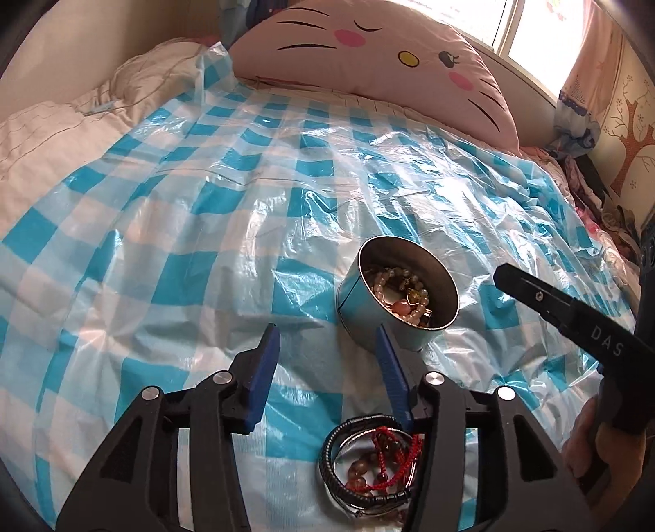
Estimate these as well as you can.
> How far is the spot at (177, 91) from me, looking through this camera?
Roughly 39 cm
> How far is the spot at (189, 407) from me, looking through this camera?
Roughly 6 cm
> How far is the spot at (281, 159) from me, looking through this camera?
Roughly 35 cm
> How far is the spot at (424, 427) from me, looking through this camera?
Roughly 6 cm
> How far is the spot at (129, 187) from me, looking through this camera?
Roughly 22 cm
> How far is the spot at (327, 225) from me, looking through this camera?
Roughly 26 cm
